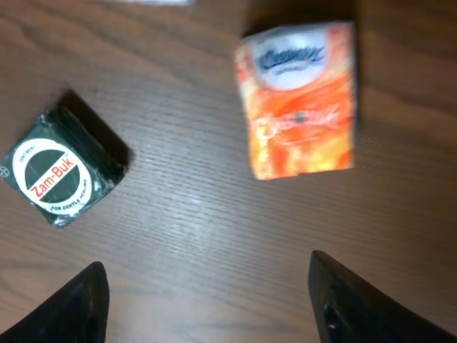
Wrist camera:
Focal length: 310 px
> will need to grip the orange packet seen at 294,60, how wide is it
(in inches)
Around 2.1 in, I'd say.
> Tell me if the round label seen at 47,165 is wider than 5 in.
no
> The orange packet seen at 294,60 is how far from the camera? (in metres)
Depth: 0.143 m.
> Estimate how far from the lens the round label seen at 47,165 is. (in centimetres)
Around 19.8 cm.
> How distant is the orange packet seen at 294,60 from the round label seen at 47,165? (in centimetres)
I'd say 16.0 cm.
